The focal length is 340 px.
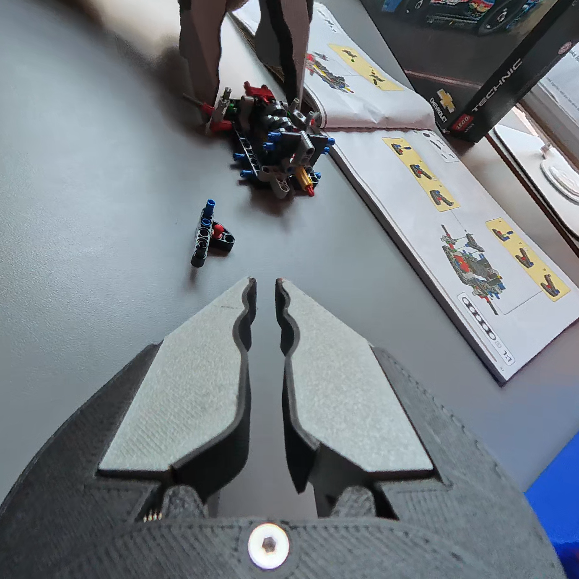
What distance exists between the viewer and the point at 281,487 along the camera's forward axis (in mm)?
149

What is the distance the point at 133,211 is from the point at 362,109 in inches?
10.57

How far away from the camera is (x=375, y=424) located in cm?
7.3

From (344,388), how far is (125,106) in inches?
10.09

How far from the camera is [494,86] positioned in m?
0.419

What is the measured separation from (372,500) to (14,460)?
132mm

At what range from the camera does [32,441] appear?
11.9cm

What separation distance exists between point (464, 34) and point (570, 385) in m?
0.415

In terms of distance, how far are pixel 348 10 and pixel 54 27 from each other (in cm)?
47.2

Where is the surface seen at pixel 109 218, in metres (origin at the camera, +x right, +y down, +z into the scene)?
(-0.102, -0.039, 0.187)

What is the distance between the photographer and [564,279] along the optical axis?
1.206ft

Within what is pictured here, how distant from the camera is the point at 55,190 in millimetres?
182

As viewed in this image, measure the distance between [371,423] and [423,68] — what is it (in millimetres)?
557

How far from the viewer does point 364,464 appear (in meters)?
0.064

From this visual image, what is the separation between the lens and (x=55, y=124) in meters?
0.207

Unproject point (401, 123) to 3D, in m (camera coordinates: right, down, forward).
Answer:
(0.121, -0.179, 0.396)

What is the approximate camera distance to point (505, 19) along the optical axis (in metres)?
0.404

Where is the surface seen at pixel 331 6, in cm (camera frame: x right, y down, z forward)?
(5.9, -41.7, 54.3)
